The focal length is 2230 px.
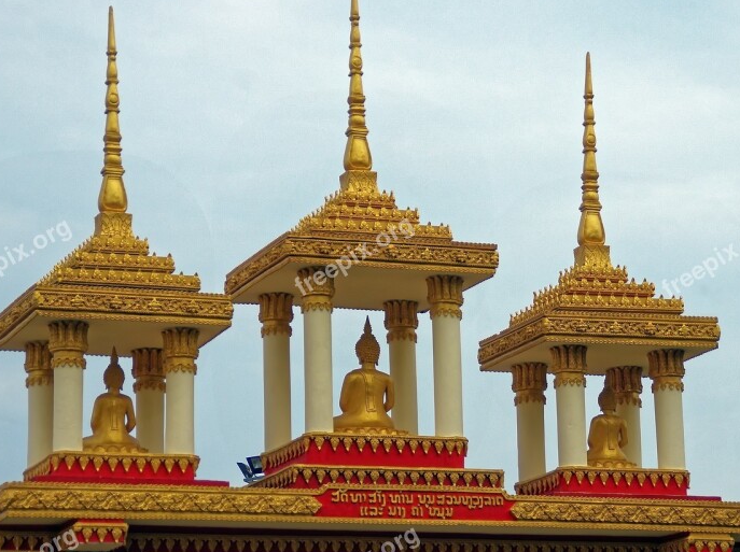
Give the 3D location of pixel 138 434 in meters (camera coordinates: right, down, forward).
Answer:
(-3.75, 2.56, 36.13)

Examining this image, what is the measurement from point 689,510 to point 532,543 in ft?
8.38

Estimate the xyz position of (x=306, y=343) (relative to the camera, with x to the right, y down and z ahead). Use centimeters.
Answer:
(-98, 104, 3425)

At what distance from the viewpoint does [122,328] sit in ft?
112

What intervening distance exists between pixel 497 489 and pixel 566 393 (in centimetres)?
280

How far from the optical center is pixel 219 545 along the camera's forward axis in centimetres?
3370

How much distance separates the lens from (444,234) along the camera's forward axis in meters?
35.0

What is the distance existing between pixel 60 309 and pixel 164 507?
3.39 meters

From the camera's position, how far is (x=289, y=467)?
33642 mm

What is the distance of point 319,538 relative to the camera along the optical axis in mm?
34036

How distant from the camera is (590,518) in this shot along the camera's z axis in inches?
1369

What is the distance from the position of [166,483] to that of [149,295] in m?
2.89

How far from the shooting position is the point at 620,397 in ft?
127

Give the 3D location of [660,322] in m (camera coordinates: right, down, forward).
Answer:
(4.81, 0.77, 36.84)

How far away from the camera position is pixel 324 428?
33.9 metres

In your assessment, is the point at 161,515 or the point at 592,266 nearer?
the point at 161,515

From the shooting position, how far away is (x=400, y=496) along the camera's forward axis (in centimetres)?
3372

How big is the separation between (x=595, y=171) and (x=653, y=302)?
133 inches

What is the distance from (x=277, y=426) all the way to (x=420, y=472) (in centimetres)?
302

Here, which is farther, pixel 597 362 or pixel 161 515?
pixel 597 362
